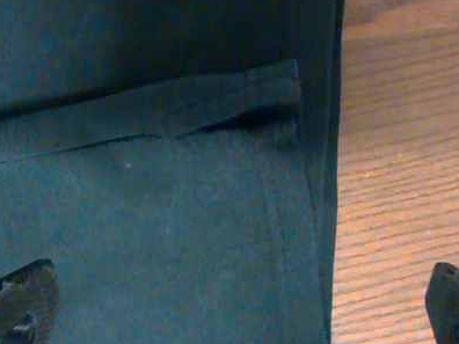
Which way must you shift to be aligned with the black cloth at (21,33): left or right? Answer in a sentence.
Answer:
To bring the tool in line with the black cloth at (21,33), nudge it left.
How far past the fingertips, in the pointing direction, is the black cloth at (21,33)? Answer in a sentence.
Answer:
The forward offset of the black cloth at (21,33) from the gripper's fingertips along the gripper's pointing direction is 7.1 cm.
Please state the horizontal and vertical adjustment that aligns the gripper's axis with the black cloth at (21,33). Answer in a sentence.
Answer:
To center the black cloth at (21,33) on the tool axis, the gripper moves 8.1 cm to the left and 5.5 cm up.
